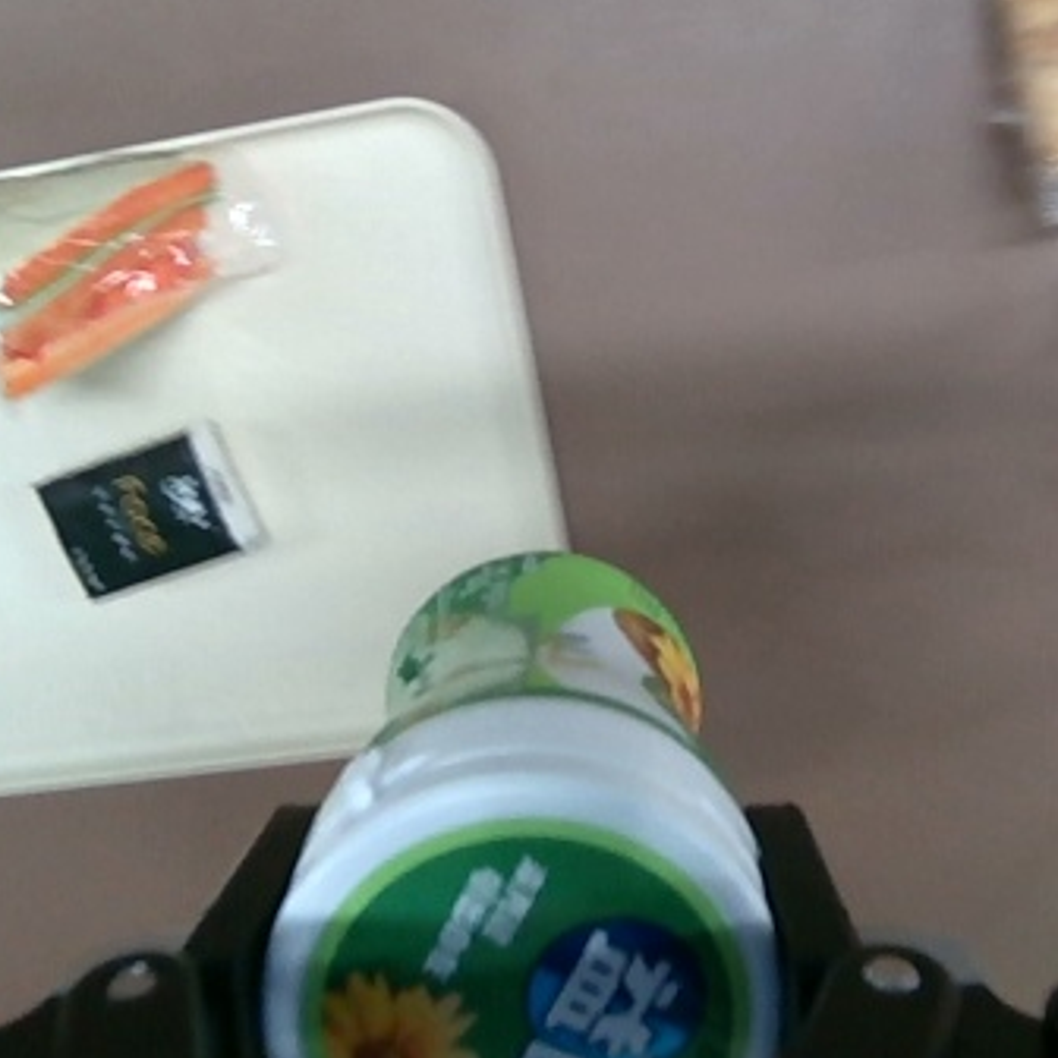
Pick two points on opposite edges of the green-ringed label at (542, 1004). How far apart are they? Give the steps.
Physical size ≈ 4.5 cm
Edge pixels: (303, 1004), (747, 1004)
Apparent size = 747 - 303 = 444 px
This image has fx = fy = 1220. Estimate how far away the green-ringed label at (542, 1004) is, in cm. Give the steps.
Distance = focal length * physical size / apparent size = 1220 * 4.5 / 444 = 12.4 cm
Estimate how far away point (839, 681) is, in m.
0.513
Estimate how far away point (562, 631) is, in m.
0.165
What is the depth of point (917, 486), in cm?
48.9
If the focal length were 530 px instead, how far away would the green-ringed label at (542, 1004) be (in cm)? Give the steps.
Distance = focal length * physical size / apparent size = 530 * 4.5 / 444 = 5.4 cm
